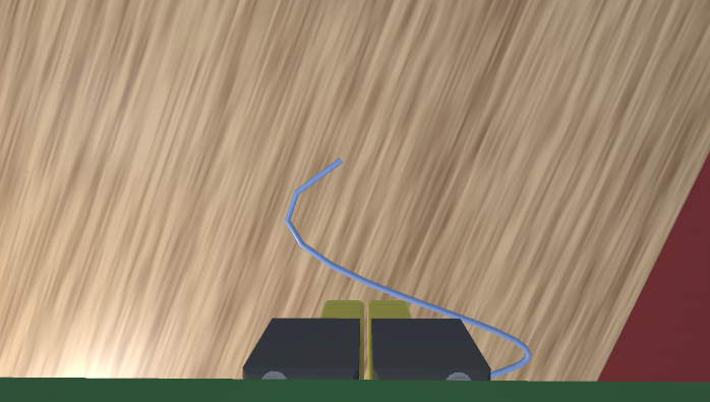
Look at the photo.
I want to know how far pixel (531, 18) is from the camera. roughly 0.227 meters
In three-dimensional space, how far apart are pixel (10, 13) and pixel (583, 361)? roughly 0.438 meters
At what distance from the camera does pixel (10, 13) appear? roughly 0.231 meters
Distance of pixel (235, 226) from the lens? roughly 0.245 meters
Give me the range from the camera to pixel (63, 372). roughly 0.259 meters
